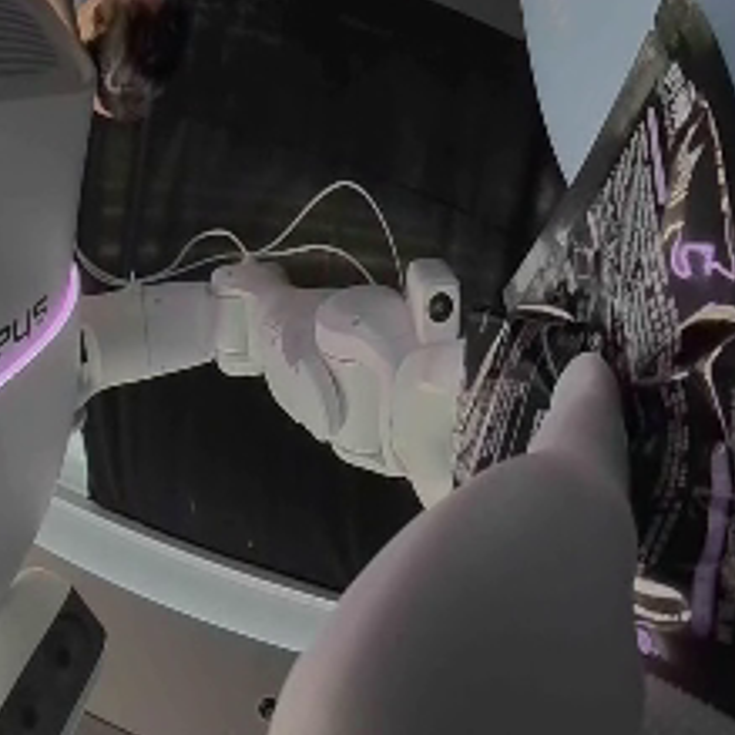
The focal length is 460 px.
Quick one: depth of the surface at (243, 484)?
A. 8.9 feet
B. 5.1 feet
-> B
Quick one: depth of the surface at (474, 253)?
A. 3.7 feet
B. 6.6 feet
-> A
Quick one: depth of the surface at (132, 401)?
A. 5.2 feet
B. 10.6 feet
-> A
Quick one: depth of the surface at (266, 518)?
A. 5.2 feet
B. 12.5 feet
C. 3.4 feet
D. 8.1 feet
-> A
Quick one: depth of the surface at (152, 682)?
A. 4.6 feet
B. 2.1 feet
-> A
